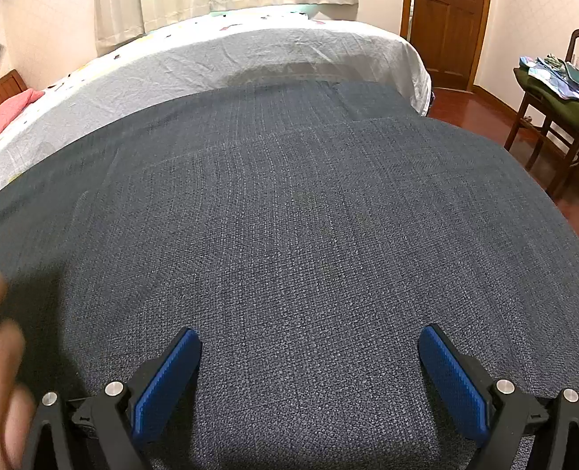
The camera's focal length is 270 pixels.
Query: What's the range from the camera to the surface at column 180, row 145?
1: 0.130 m 2: 0.252 m
Result: 2
Query: For this photo, is the surface at column 211, row 309 or the surface at column 511, row 194 closer to the camera?
1: the surface at column 211, row 309 2: the surface at column 511, row 194
Result: 1
Query: Is the surface at column 204, row 154 nearer to the point the photo was taken from than the surface at column 502, row 130?
1: No 2: Yes
Result: 2
Query: I need the actual distance from the surface at column 211, row 309 to the surface at column 301, row 276, not the on-screen one.
1: 0.047 m 2: 0.026 m 3: 0.085 m 4: 0.154 m
Result: 1
